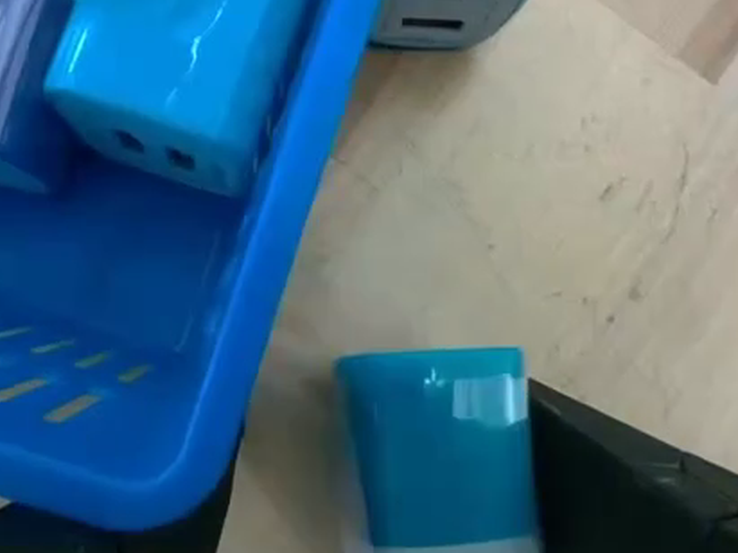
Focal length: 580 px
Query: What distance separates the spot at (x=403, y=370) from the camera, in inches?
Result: The camera is 3.5 in from the spot at (x=403, y=370).
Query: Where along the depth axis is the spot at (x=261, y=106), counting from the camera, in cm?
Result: 8.6 cm from the camera.
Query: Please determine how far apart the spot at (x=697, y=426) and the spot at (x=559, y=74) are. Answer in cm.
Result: About 7.9 cm.
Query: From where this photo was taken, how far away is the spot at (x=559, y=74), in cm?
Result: Roughly 12.8 cm.
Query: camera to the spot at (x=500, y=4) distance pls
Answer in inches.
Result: That's 4.3 in.
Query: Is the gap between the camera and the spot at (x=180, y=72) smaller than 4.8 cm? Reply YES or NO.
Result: NO
